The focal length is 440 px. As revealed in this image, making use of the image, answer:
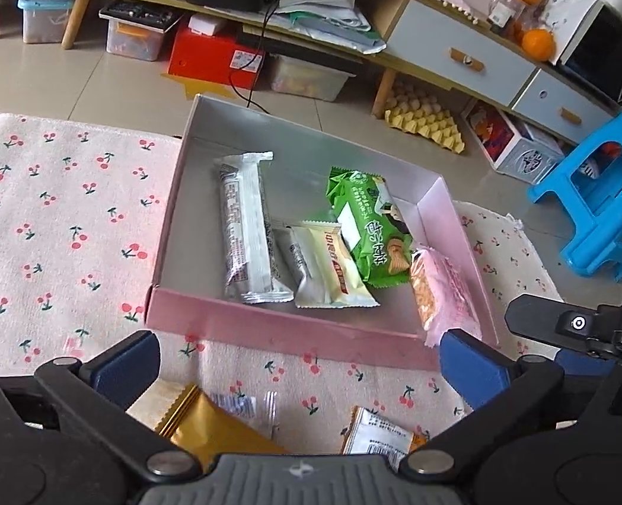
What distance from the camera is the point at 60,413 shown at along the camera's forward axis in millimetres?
73

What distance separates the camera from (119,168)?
31.8 cm

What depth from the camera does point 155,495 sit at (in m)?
0.052

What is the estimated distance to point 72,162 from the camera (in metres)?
0.303

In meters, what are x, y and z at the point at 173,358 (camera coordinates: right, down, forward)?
(-0.081, 0.064, 0.248)

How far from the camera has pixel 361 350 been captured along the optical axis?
285 mm

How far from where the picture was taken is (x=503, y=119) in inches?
52.72

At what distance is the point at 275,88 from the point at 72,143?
0.876 m

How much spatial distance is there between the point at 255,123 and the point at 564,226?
1.348 metres

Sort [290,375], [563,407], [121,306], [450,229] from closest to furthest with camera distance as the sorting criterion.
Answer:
[563,407] → [121,306] → [290,375] → [450,229]

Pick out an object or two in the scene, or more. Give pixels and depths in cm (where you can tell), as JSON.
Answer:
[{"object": "gold packet", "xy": [208, 427], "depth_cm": 20.3}, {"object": "long silver wrapper", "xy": [246, 237], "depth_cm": 28.7}, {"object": "blue stool", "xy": [605, 208]}, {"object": "orange-and-white packet", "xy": [377, 433], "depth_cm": 26.3}, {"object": "pale yellow packet", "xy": [329, 270], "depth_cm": 32.1}, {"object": "yellow egg tray", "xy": [424, 122], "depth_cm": 127.3}]

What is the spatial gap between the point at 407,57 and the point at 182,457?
3.790 feet

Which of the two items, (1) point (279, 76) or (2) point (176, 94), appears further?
(1) point (279, 76)

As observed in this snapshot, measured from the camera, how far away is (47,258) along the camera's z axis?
0.248 m

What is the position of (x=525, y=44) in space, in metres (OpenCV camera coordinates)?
(0.621, -0.587, 1.056)

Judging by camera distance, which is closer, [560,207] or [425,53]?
[425,53]

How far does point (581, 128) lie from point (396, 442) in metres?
1.461

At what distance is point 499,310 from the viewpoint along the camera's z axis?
40.3 cm
